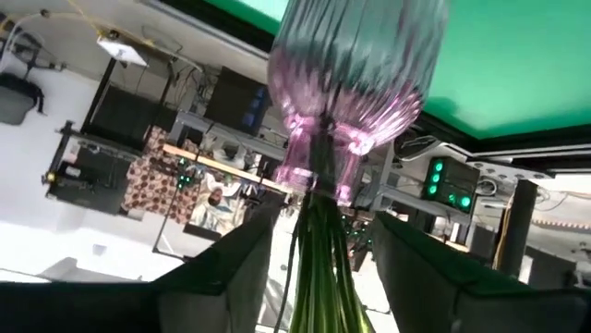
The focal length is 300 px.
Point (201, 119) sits 8.4 ft from the camera.
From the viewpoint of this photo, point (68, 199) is 7.5 ft away.
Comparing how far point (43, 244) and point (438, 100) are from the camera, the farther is point (43, 244).
